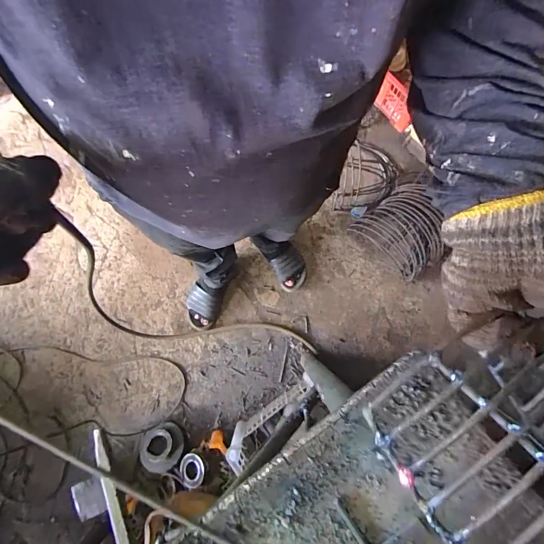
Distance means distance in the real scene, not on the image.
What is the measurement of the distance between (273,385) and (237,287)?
1.114ft

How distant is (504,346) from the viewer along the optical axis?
265 mm

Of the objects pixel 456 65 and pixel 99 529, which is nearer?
pixel 456 65

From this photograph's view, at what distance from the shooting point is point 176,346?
1.191 meters

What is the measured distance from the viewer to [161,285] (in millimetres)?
1218

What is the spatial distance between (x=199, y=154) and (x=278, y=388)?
1036 millimetres

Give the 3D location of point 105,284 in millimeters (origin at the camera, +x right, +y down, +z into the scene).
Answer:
(-554, 43, 1206)

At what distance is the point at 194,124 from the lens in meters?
0.224

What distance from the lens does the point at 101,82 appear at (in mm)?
197

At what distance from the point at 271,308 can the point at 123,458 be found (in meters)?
0.642

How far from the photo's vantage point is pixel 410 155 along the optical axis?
4.244ft

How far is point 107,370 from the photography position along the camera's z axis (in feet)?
3.868

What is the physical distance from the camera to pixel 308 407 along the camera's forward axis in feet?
2.133

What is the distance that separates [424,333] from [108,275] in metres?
1.079

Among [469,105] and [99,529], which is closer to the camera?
[469,105]

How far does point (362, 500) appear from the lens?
0.952ft

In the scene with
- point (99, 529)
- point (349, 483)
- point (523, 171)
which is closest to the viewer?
point (523, 171)

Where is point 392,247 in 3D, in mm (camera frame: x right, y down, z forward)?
(381, -76, 1143)

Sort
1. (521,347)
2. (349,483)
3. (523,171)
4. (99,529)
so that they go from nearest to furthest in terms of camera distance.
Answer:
(523,171) → (521,347) → (349,483) → (99,529)

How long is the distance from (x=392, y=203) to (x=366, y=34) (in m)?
1.010

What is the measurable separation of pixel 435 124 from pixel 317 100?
103 millimetres

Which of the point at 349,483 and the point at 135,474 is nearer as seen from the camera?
the point at 349,483

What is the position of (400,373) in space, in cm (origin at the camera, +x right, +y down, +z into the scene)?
(10.6, 8.3, 29.8)
